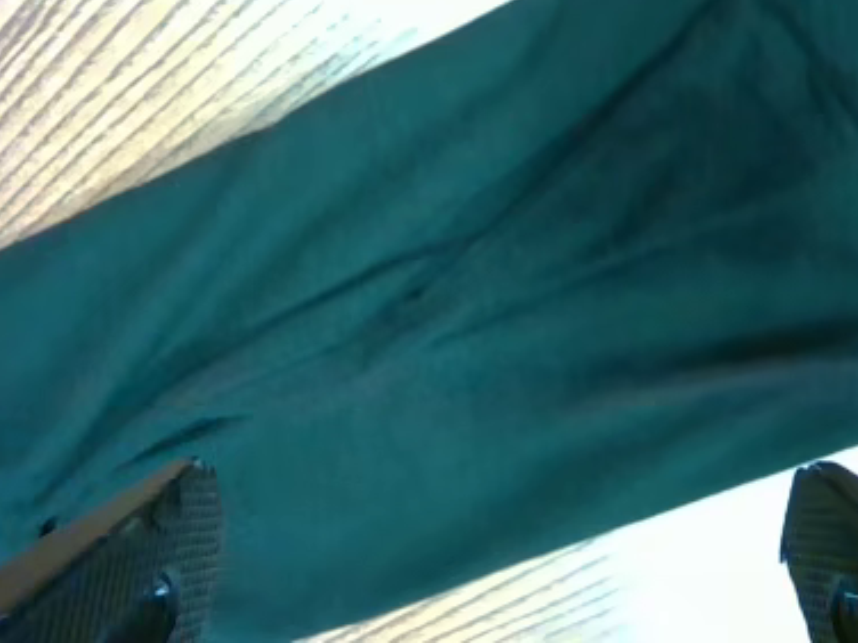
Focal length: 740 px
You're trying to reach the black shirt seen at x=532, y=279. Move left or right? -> right
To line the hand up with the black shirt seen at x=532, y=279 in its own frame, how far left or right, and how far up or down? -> 1.0 cm right, 6.1 cm down
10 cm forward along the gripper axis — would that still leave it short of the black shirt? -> yes
